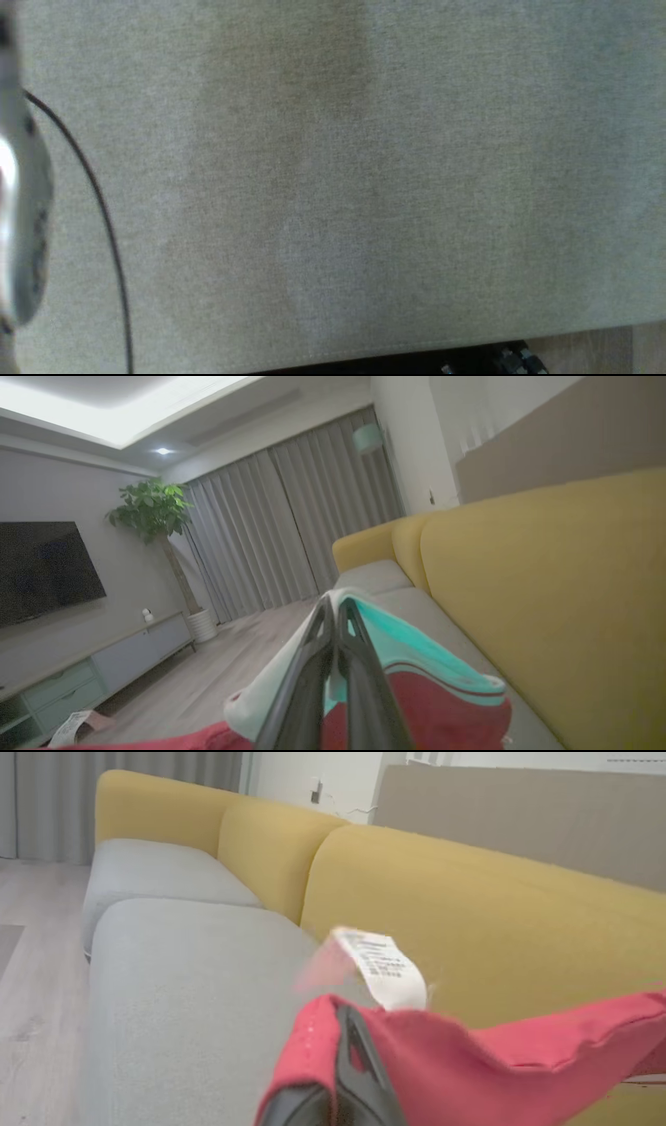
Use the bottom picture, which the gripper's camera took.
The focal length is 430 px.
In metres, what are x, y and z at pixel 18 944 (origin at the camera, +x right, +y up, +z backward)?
(-1.195, -0.019, -1.583)

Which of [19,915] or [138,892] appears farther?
[19,915]

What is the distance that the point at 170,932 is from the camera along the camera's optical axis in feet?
3.15

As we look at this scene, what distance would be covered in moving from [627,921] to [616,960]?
59 millimetres

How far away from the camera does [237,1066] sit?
1.741ft

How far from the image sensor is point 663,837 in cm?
79.8

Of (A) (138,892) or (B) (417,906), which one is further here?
(A) (138,892)

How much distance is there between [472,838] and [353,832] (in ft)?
1.12

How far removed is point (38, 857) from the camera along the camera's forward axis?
114.37 inches

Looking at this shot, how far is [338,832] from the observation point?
137.2 cm

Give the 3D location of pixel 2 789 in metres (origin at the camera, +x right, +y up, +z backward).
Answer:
(-2.082, 0.948, -2.695)

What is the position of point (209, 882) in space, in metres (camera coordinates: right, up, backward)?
(-0.460, 0.209, -1.606)

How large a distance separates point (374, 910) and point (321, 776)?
1.26 metres

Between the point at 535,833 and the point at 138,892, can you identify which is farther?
the point at 138,892

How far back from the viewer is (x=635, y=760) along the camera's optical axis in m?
1.11

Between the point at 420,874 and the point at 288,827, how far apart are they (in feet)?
2.56

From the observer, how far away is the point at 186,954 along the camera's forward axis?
0.85 meters

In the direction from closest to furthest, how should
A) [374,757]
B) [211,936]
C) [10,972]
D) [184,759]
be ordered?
[211,936], [10,972], [374,757], [184,759]

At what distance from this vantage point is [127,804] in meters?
2.29

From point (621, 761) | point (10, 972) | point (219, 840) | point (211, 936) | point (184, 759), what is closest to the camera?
point (211, 936)

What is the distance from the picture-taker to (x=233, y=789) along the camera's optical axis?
335.3cm

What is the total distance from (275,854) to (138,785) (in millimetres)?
1136

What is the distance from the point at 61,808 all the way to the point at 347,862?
2.57 meters
